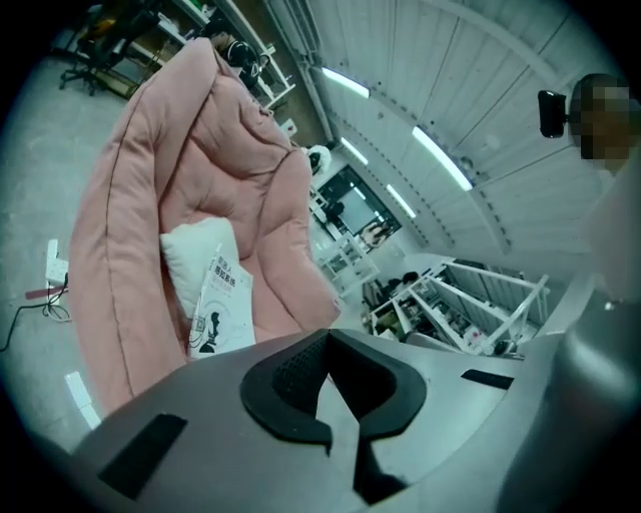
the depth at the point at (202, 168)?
11.4in.
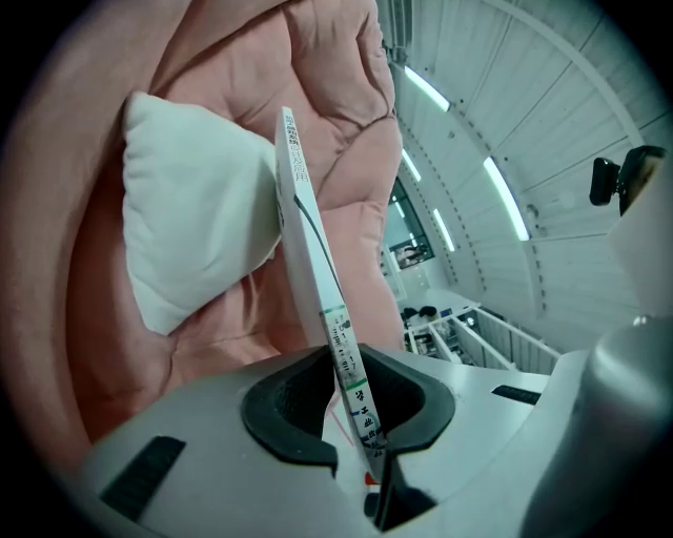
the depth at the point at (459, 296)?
150.0in.
